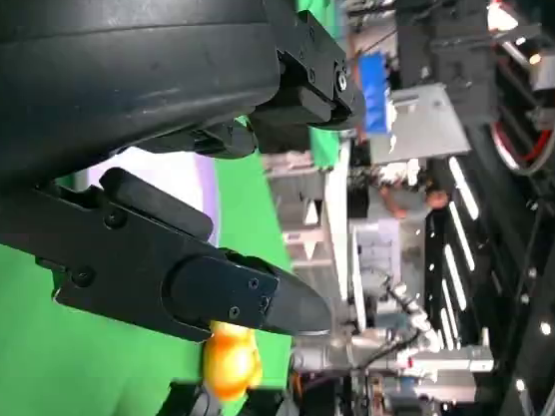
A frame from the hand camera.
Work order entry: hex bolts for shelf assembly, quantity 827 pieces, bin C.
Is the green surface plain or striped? Plain
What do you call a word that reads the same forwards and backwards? A palindrome
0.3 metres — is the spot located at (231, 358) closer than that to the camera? no
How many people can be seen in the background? One
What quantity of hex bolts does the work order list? 827 pieces
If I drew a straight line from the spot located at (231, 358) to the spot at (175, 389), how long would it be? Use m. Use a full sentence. Measured point to point, the spot located at (231, 358) and the spot at (175, 389) are 0.2 metres apart.
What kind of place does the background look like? It looks like an indoor workshop or lab with equipment and bright strip lights.
